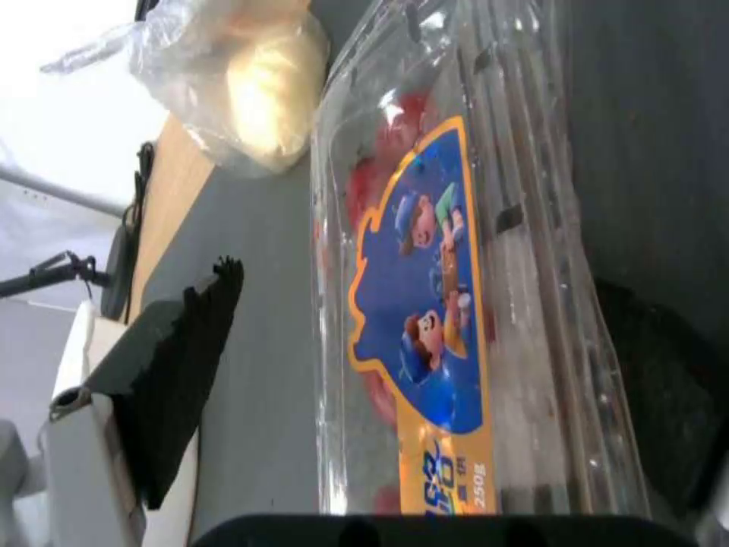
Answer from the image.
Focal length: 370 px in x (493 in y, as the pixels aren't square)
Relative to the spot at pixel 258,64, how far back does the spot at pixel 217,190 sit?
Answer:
About 5.8 inches
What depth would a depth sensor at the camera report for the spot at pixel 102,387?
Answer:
About 2.7 inches
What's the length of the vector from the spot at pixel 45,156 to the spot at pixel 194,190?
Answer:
About 20.3 inches
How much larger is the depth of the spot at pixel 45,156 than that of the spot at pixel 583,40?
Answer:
About 23.5 inches
